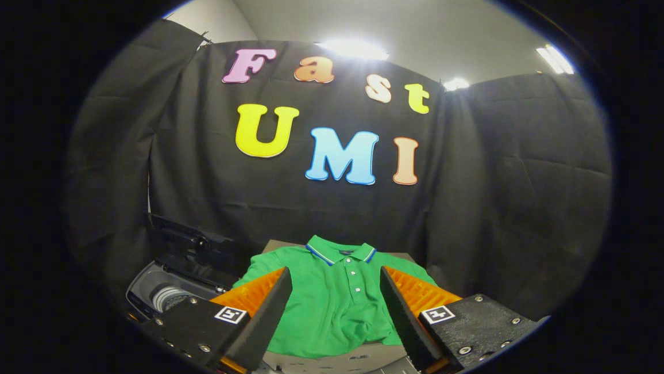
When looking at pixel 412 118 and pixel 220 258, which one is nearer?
pixel 220 258

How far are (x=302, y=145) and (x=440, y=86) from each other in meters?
1.136

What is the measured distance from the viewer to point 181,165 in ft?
2.381

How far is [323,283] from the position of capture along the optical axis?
1.009 ft

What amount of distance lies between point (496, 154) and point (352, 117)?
840 mm

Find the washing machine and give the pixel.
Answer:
[161, 293]

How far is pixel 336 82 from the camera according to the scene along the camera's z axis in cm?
90.4

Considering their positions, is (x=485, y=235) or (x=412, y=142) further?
(x=412, y=142)

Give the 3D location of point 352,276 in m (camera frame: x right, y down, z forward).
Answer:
(0.038, 0.201, 0.330)

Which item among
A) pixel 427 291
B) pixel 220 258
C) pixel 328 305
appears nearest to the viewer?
pixel 427 291

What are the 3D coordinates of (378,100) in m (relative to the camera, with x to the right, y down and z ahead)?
(0.262, -0.569, 0.955)

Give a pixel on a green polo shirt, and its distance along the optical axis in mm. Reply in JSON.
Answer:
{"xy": [336, 304], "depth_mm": 243}

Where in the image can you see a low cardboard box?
(336, 363)

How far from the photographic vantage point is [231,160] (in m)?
0.845

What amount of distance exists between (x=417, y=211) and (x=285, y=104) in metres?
1.016

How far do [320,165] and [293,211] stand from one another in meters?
0.299

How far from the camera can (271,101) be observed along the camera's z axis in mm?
856

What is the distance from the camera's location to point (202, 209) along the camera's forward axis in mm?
793

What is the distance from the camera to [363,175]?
97.1cm

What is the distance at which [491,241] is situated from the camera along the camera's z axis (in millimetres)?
655
